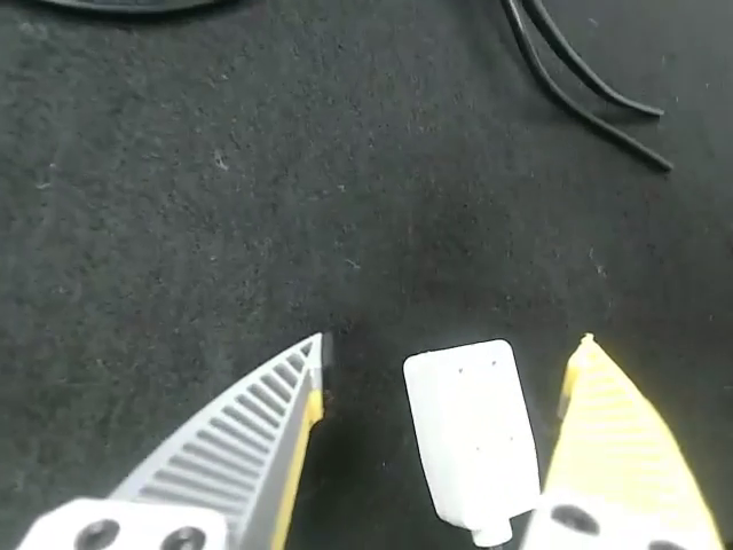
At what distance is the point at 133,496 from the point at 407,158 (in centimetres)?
14.6

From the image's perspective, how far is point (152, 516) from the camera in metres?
0.072

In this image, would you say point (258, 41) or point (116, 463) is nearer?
point (116, 463)

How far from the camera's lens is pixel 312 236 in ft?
0.561

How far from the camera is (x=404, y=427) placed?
0.166 m

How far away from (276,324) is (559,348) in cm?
10.9

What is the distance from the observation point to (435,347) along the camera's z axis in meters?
0.177

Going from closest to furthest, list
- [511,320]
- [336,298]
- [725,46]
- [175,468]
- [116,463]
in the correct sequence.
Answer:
[175,468] → [116,463] → [336,298] → [511,320] → [725,46]

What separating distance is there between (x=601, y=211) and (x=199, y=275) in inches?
6.62

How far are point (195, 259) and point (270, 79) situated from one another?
70 mm

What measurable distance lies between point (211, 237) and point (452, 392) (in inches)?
3.34

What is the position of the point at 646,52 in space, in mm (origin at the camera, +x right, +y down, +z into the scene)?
(146, -110, 260)

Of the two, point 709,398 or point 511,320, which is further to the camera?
point 709,398

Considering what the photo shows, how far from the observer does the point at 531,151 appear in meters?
0.216

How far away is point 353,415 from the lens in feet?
0.529

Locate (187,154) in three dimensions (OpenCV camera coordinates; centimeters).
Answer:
(-5.2, -3.7, 16.2)

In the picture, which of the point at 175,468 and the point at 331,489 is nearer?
the point at 175,468

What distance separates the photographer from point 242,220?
0.164 metres

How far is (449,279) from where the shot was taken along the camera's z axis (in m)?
0.187

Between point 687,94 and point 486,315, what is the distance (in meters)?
0.178

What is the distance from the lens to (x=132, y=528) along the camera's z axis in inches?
2.75

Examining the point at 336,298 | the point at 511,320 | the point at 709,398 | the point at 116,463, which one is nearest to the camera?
the point at 116,463

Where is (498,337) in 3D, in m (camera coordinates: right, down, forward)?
(0.052, 0.024, 0.188)
